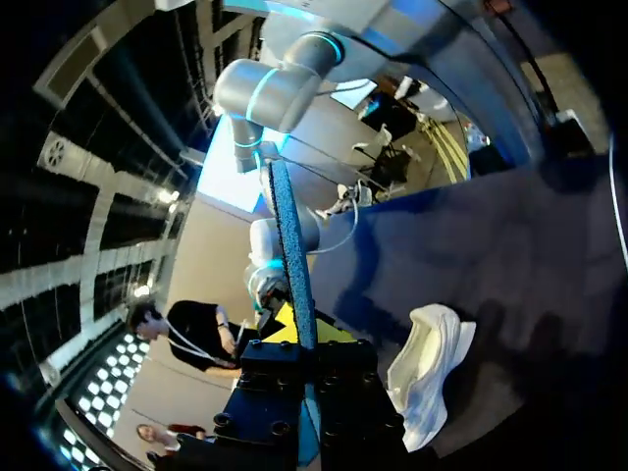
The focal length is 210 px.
range to the point at (479, 262) (meters):
0.285
dist the point at (157, 172) to the point at (301, 80) (meters):
5.742
nearest pick (the point at (157, 172), the point at (144, 261)):
point at (157, 172)
camera distance difference the point at (391, 342) vs the point at (457, 311) (meters):
0.117
closest between the point at (301, 80) and the point at (137, 291):
point at (301, 80)
the point at (137, 291) to the point at (457, 311) straight line (meters):
7.704
